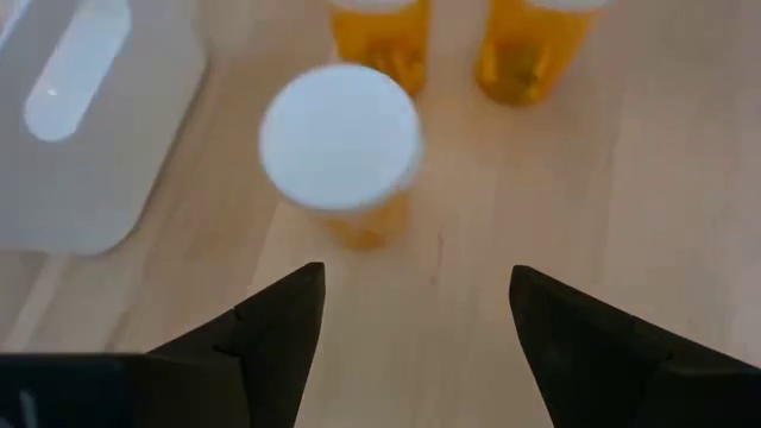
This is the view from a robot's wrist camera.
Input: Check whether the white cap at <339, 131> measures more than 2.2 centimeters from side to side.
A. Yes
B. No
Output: A
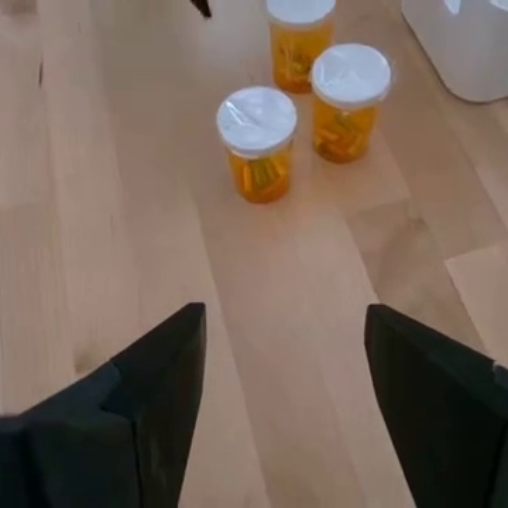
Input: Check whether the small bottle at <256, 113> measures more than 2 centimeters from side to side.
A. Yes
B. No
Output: A
